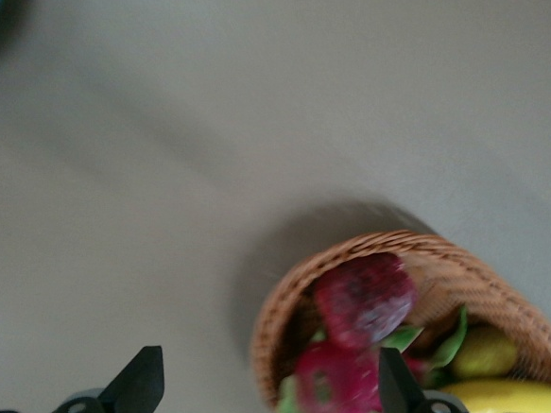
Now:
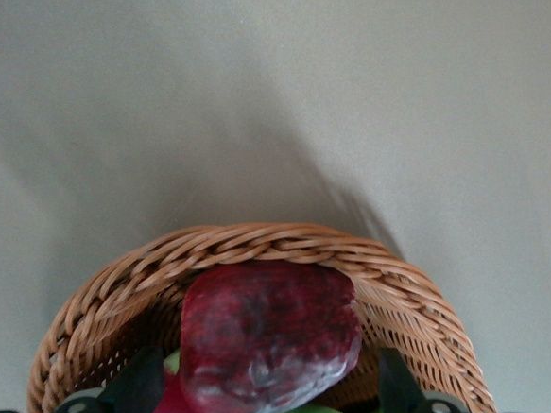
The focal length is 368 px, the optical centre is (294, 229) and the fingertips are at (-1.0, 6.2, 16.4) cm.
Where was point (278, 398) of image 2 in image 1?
[380, 325]
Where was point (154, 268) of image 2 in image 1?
[294, 286]
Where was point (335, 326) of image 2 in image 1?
[395, 280]
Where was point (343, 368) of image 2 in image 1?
[410, 300]
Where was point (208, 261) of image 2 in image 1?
[320, 271]
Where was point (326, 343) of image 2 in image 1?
[394, 290]
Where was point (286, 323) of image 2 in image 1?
[370, 286]
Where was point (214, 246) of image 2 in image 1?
[321, 263]
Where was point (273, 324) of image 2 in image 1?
[364, 289]
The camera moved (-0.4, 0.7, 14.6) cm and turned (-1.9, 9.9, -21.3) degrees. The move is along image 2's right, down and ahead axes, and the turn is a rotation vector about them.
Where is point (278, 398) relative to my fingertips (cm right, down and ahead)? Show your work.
Same point in image 1: (380, 325)
Lens distortion: small
Corrected for the turn = (380, 325) rotated by (1.9, -9.9, 21.3) degrees = (279, 323)
Parallax in y = 323 − 398 = -75 px
Pixels from centre = 323 − 229 = 94 px
Depth = (focal length × move down − pixels from centre × move ahead) ÷ parallax = (368 × 0.7 − 94 × 14.6) ÷ (-75) = (257.6 − 1372.4) ÷ (-75) = -1114.8 ÷ (-75) = 14.9 cm
Right of the camera = (x − centre x) × depth ÷ focal length = (278 − 294) × 14.9 ÷ 368 = -0.6 cm
Down from the camera = (y − centre y) × depth ÷ focal length = (398 − 229) × 14.9 ÷ 368 = 6.8 cm
Offset = (right, down, depth) − fingertips = (-0.6, 6.8, 14.9) − (-1.0, 6.2, 16.4) = (0.4, 0.6, -1.5) cm
Between the fingers? yes
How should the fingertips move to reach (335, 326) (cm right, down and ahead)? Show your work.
Same point in image 1: (395, 280)
Lens distortion: small
Corrected for the turn = (395, 280) rotated by (1.9, -9.9, 21.3) degrees = (308, 287)
Parallax in y = 287 − 326 = -39 px
Pixels from centre = 287 − 229 = 58 px
Depth = (focal length × move down − pixels from centre × move ahead) ÷ parallax = (368 × 0.7 − 58 × 14.6) ÷ (-39) = (257.6 − 846.8) ÷ (-39) = -589.2 ÷ (-39) = 15.1 cm
Right of the camera = (x − centre x) × depth ÷ focal length = (335 − 294) × 15.1 ÷ 368 = 1.7 cm
Down from the camera = (y − centre y) × depth ÷ focal length = (326 − 229) × 15.1 ÷ 368 = 4.0 cm
Offset = (right, down, depth) − fingertips = (1.7, 4.0, 15.1) − (-1.0, 6.2, 16.4) = (2.7, -2.2, -1.3) cm
Between the fingers? no
